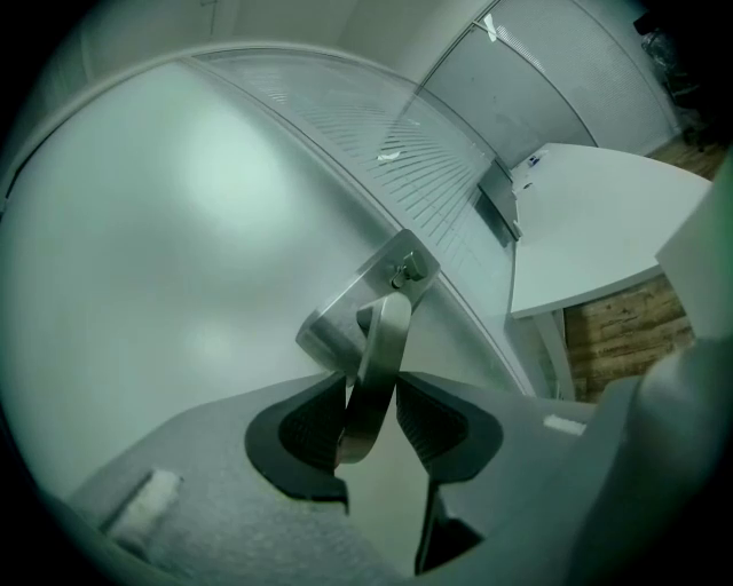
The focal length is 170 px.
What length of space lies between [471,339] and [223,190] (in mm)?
445

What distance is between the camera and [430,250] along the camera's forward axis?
25.3cm

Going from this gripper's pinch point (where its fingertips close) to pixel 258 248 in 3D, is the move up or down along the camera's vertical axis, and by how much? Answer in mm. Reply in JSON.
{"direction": "up", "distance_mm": 98}

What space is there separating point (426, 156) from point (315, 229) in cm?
48.0

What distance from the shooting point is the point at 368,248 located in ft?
0.777

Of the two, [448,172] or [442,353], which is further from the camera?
[448,172]

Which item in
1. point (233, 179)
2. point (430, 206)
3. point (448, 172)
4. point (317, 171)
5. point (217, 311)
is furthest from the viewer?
point (448, 172)

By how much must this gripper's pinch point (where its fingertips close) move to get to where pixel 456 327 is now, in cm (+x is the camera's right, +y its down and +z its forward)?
(14.1, 1.3, 16.3)

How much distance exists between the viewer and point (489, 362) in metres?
0.286

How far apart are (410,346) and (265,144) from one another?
0.389 meters

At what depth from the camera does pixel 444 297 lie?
0.843ft

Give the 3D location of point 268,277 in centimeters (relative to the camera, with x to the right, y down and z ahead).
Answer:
(-10.5, -1.2, 16.6)

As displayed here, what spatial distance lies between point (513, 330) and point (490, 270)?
0.167 meters

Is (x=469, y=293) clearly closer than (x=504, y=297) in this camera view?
Yes

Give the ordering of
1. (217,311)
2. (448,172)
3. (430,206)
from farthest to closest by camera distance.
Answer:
(448,172)
(430,206)
(217,311)

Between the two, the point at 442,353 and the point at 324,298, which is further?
the point at 442,353

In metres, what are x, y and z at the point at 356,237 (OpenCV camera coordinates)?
(-0.017, -0.072, 0.233)

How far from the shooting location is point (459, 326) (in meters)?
0.277

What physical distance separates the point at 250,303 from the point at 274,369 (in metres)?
0.068

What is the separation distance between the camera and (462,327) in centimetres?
27.9

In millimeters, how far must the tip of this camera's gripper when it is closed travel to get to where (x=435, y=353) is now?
164

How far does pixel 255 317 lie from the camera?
15.0 centimetres

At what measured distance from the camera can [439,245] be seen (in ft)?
1.022

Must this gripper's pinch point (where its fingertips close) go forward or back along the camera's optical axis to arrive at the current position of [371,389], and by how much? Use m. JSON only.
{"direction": "back", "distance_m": 0.025}

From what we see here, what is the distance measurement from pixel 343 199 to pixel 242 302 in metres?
0.198

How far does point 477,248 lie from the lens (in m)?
0.388

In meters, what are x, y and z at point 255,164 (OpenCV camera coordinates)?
(-0.165, -0.183, 0.193)
